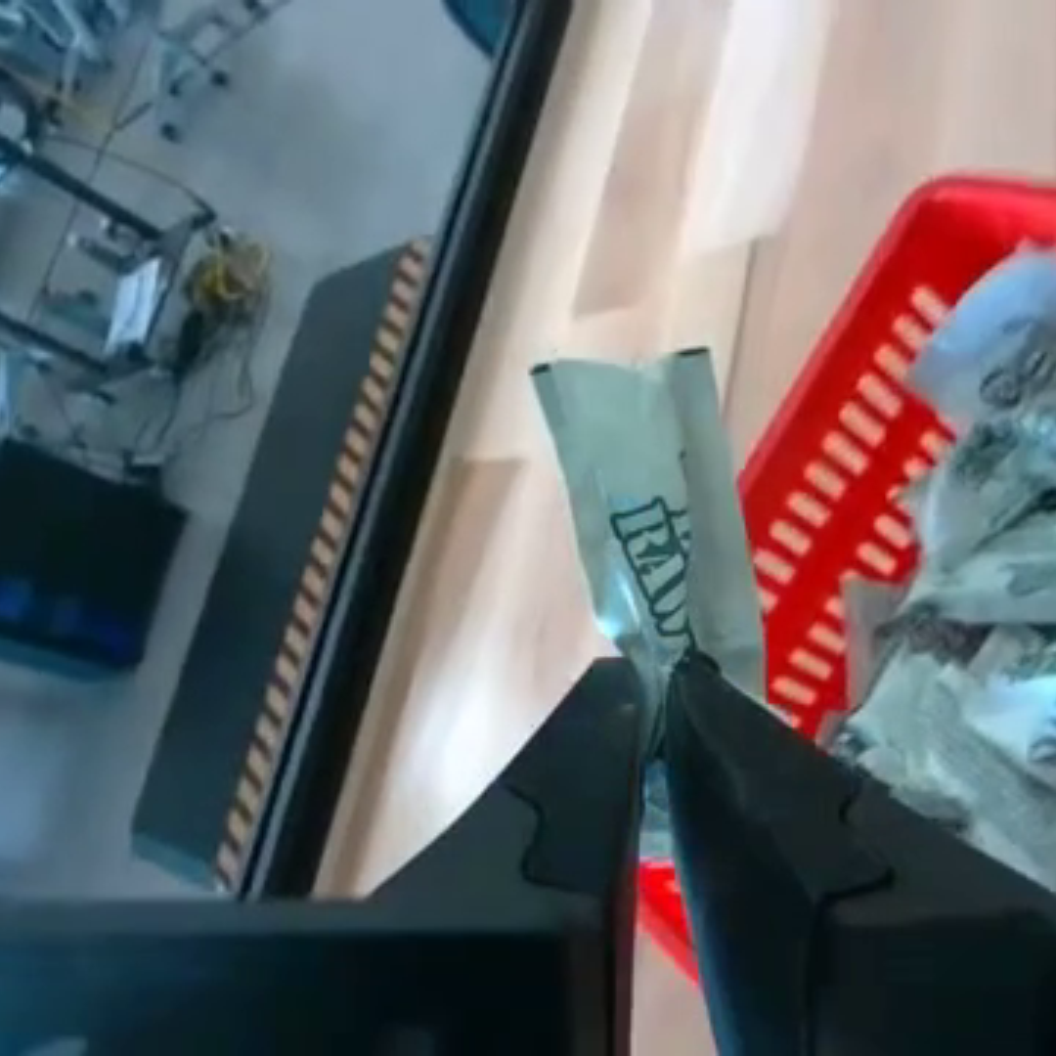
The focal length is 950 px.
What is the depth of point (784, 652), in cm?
20.5
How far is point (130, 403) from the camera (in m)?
2.986
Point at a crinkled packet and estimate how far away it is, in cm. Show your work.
Location: (632, 415)
Endpoints: (579, 546), (740, 510)
Size in the image = √((740 − 579)² + (546 − 510)²) = 165 px
Real size ≈ 2.0 cm
Distance = focal length × real size / size in the image = 950 × 2.0 / 165 = 11.5 cm
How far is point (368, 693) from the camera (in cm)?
34.0
